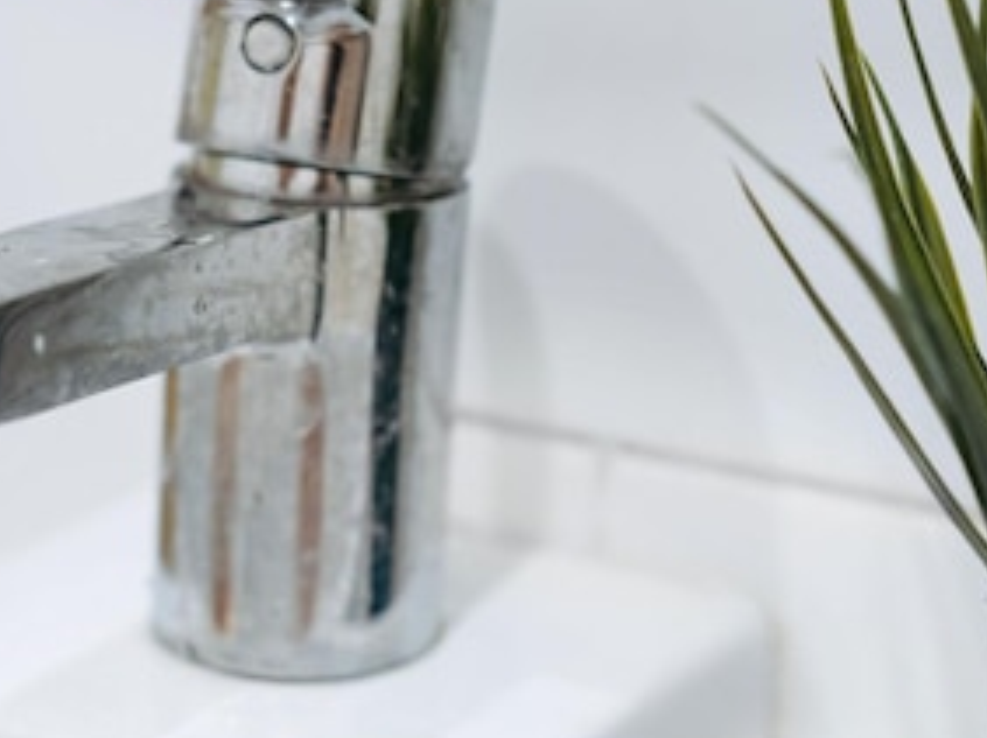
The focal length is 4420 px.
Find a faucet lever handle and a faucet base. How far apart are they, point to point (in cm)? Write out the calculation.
Faucet lever handle: pixel (309, 47), depth ≈ 72.6 cm
Faucet base: pixel (320, 466), depth ≈ 75.8 cm
Difference across the image ≈ 6.8 cm
Depth difference = 75.8 - 72.6 = 3.2 cm
Straight-line distance = √(difference across the image² + depth difference²) = √(6.8² + 3.2²) = 7.5 cm
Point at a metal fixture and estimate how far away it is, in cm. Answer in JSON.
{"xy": [236, 299], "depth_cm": 72.6}
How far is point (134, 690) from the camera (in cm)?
77.3
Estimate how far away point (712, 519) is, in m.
0.802
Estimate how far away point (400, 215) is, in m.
0.742
